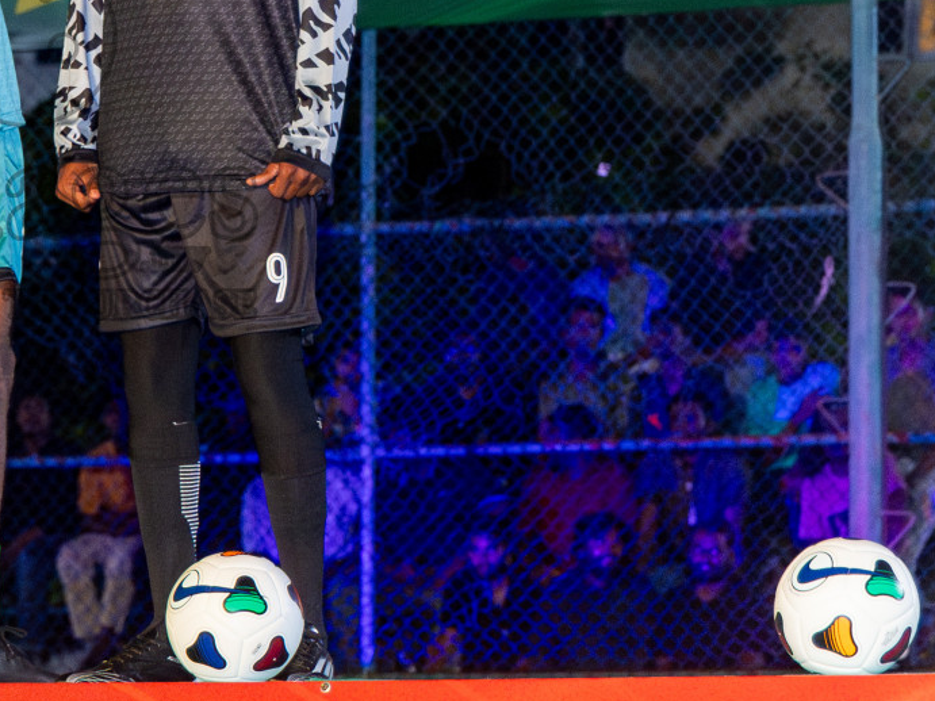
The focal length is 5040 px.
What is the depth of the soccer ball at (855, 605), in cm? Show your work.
Edge pixels: (773, 605), (920, 605)
Real size ≈ 21.3 cm
Size in pixels = 920 - 773 = 147 px
Depth = focal length × real size / size in pixels = 5040 × 21.3 / 147 = 730.3 cm
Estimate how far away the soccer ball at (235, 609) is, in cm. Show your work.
Edge pixels: (164, 617), (303, 617)
Real size ≈ 20.8 cm
Size in pixels = 303 - 164 = 139 px
Depth = focal length × real size / size in pixels = 5040 × 20.8 / 139 = 754.2 cm
